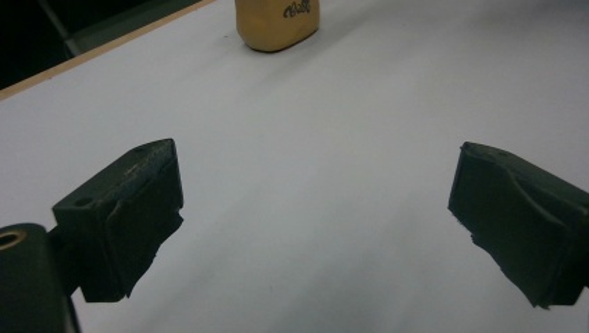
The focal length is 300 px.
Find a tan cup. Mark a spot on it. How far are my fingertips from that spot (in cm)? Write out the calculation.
Where the fingertips would meet: pixel (321, 171), depth ≈ 11.2 cm
Tan cup: pixel (277, 22), depth ≈ 27.0 cm
Forward = object depth - fingertip depth = 27.0 - 11.2 = 15.8 cm
Right of the fingertips ≈ -2.6 cm
Down from the fingertips ≈ -13.1 cm
Distance = sqrt(forward^2 + right^2 + down^2) = sqrt(15.8^2 + (-2.6)^2 + (-13.1)^2) = 20.7 cm
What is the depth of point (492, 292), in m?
0.118
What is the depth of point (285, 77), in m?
0.258
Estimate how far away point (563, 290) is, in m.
0.064
